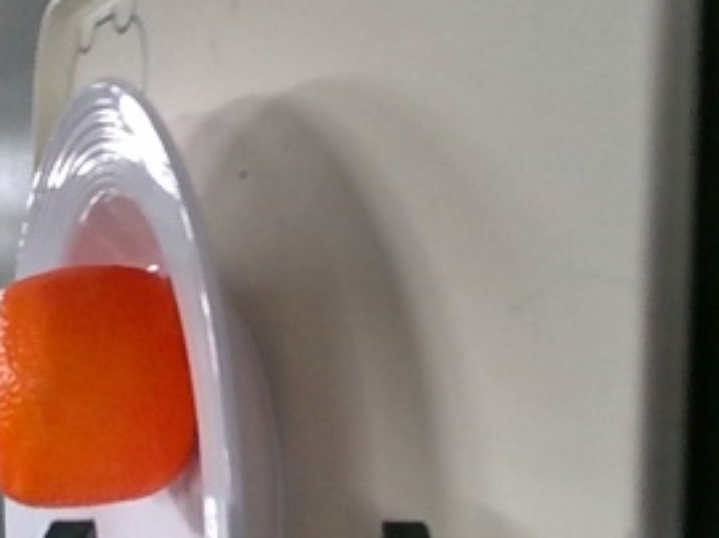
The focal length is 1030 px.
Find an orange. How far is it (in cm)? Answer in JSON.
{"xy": [80, 372], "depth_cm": 26.2}
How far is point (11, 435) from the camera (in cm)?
26.4
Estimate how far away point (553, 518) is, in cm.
15.7
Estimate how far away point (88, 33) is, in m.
0.437
